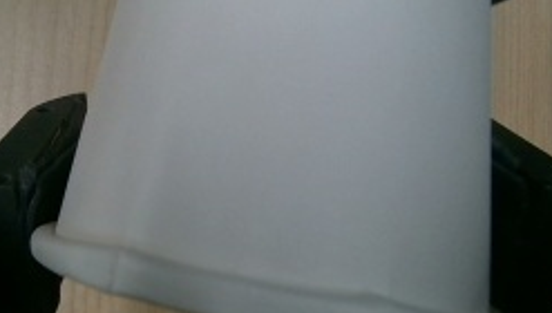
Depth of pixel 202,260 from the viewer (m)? 0.051 m.
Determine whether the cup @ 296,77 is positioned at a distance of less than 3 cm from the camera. Nope.
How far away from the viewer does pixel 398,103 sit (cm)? 5.7 cm.
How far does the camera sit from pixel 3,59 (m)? 0.146 m.
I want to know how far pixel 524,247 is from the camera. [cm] 7.3 cm.
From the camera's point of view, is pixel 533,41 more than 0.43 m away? Nope.
